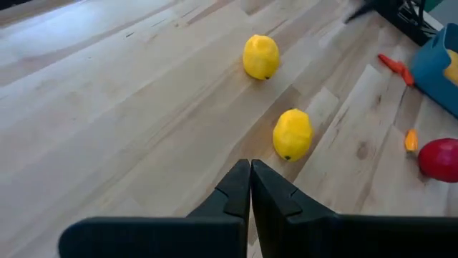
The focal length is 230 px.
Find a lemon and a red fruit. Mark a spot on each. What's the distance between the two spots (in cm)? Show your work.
Lemon: pixel (261, 53), depth ≈ 31.7 cm
Red fruit: pixel (438, 156), depth ≈ 34.4 cm
Gap in the image plane ≈ 30.5 cm
Depth gap = 34.4 − 31.7 = 2.7 cm
Total distance = √(gap in the image plane² + depth gap²) = √(30.5² + 2.7²) = 30.6 cm
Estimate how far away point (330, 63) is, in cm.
42.5
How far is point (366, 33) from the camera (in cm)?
50.8
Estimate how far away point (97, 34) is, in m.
0.30
